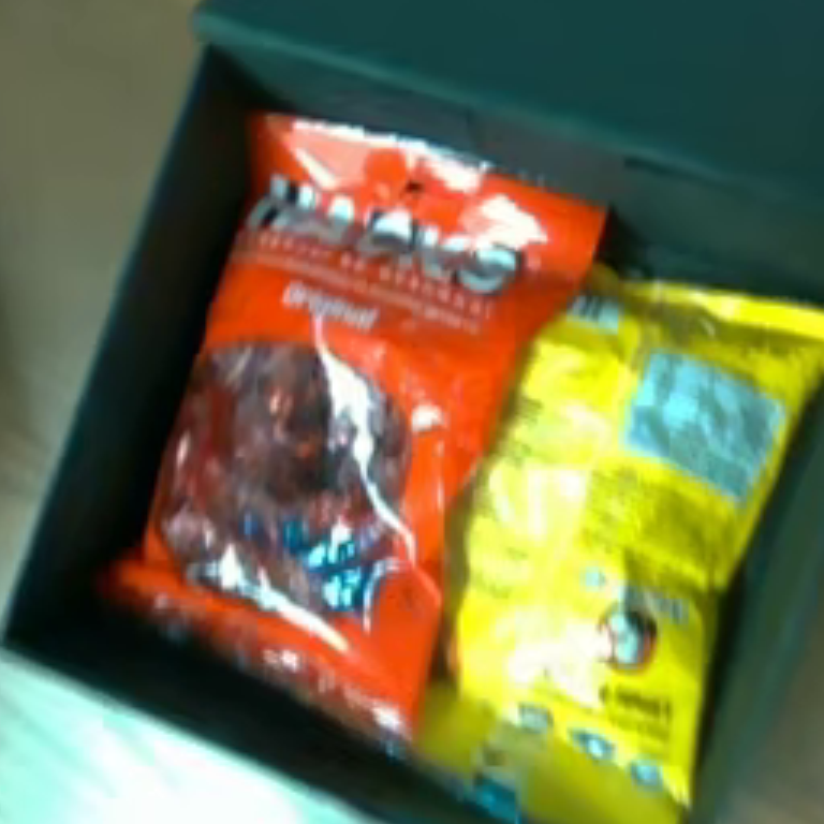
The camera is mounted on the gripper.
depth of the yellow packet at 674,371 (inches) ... 11.5
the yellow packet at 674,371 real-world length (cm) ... 13.5
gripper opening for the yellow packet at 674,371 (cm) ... 7.6
